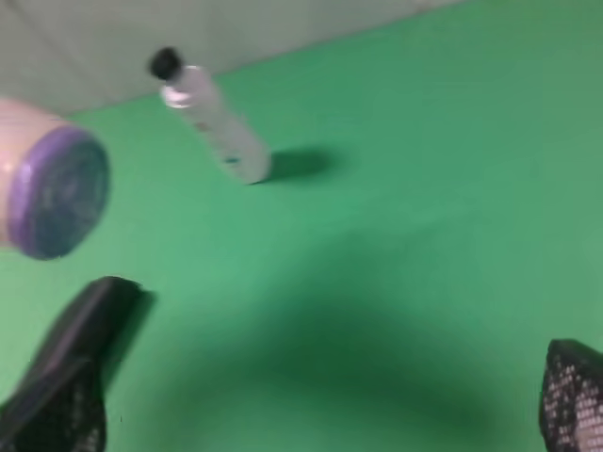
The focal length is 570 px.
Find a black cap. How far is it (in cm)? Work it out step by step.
Pixel: (165, 62)
Edge pixels: (155, 76), (177, 53)
Size in pixels = √((177 − 155)² + (76 − 53)²) = 32 px
Actual size ≈ 2.3 cm
Distance from the camera = focal length × actual size / size in pixels = 570 × 2.3 / 32 = 41.0 cm
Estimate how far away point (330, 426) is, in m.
0.393
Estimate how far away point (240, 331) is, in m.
0.464
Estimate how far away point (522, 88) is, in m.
0.490
